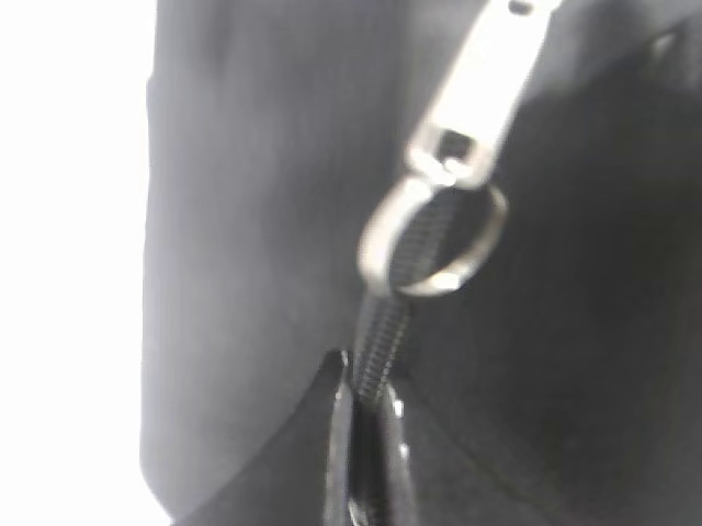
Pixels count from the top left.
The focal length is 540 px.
Q: distance between the spot at 246,500 and the spot at 321,381 in cm? Number only.
=> 3.6
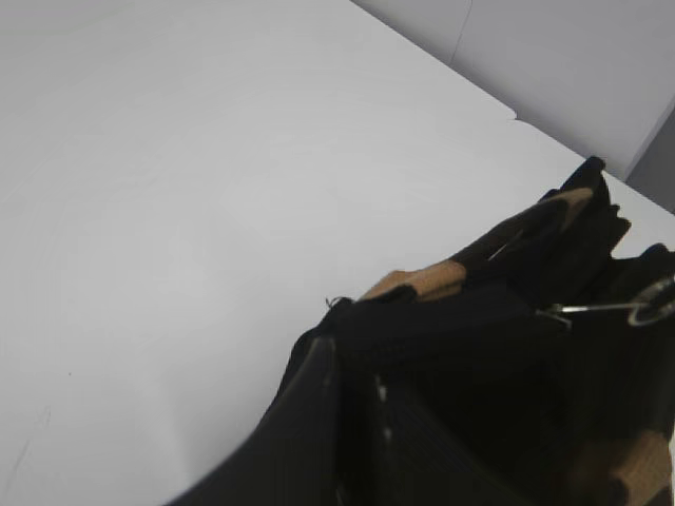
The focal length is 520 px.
Q: distance between the spot at 203,392 and the spot at 17,466 in cm? Number only.
=> 9.9
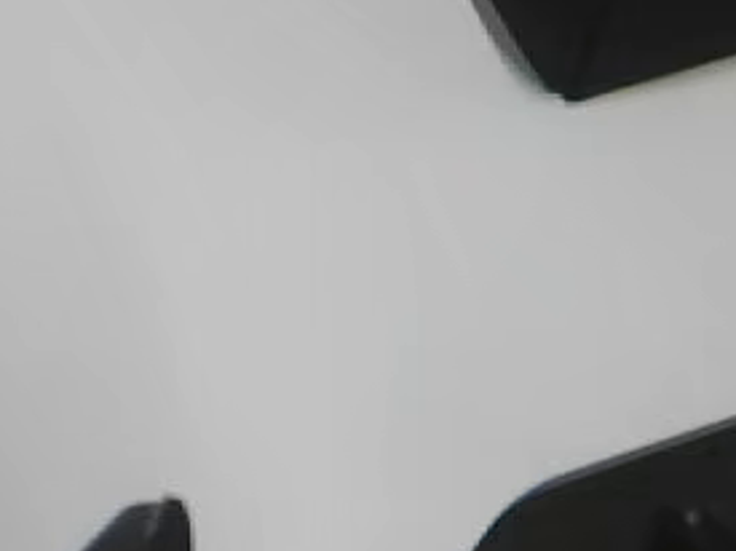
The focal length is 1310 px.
Q: distance between the spot at 408,17 and the spot at 156,349 in cm? Number only.
=> 13.6
